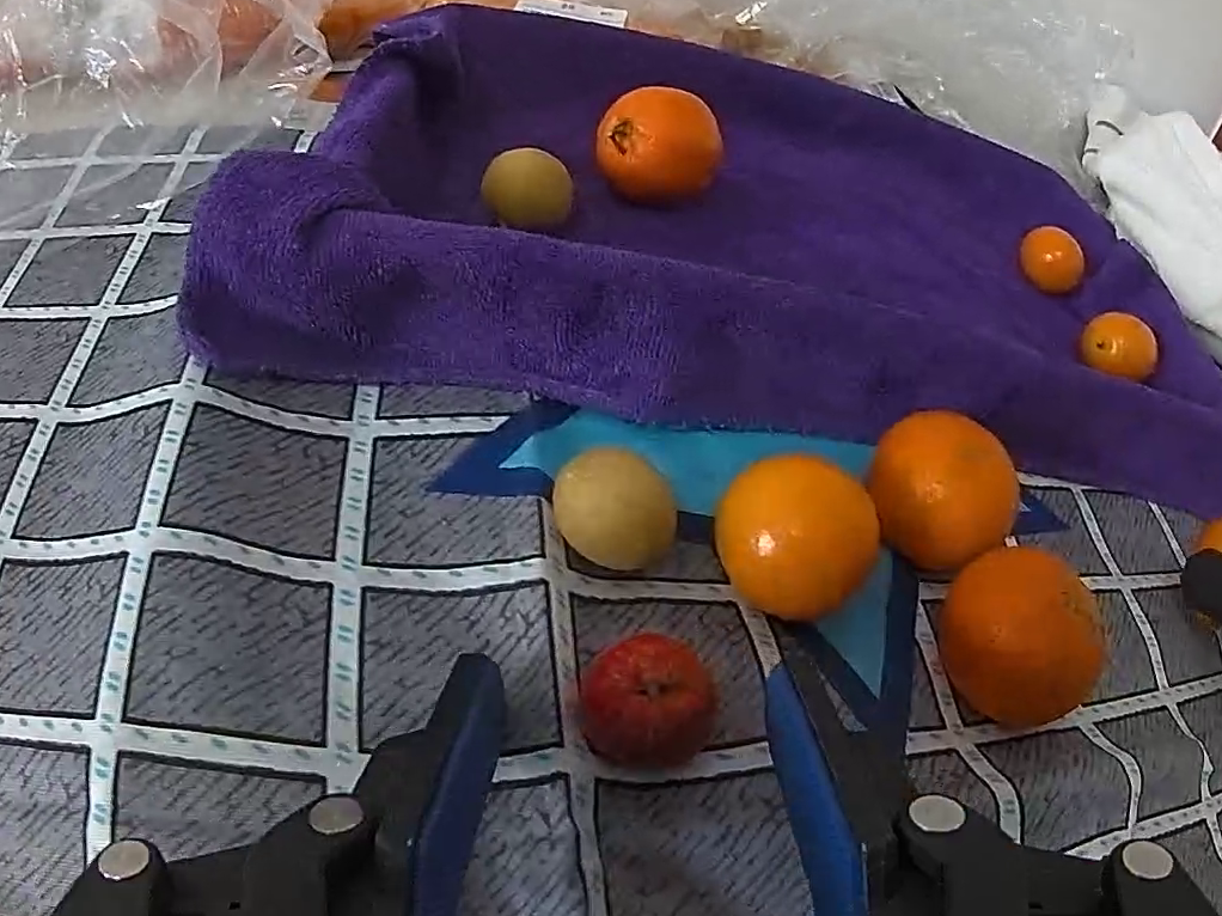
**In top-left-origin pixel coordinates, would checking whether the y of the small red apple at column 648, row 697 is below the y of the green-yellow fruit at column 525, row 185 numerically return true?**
no

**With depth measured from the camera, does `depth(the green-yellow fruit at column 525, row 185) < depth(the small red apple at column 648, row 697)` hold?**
no

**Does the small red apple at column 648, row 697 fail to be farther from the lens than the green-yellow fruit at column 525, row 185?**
yes

